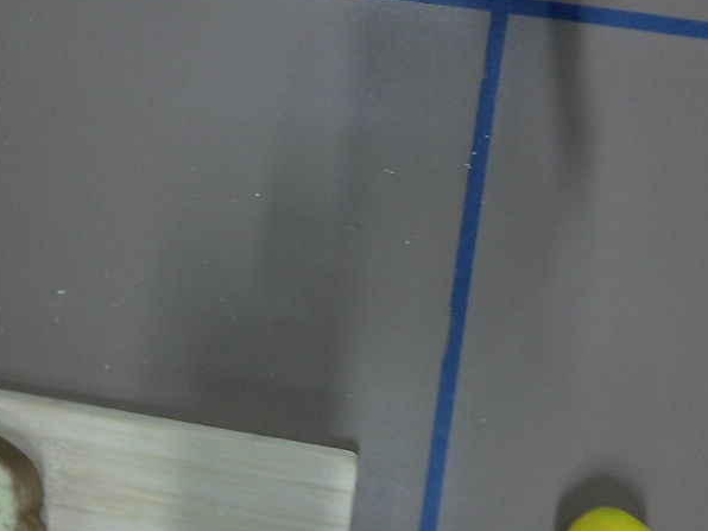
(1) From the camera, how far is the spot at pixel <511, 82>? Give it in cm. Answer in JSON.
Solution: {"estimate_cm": 31.7}
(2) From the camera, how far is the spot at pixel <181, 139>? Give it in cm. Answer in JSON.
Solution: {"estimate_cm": 32.5}
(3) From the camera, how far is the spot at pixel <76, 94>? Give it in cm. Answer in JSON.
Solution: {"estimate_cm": 32.8}
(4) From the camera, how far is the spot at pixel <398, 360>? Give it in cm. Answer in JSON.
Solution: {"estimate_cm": 31.9}
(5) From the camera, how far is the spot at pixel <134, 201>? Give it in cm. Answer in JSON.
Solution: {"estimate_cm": 32.7}
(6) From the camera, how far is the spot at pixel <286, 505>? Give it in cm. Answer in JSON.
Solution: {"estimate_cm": 30.9}
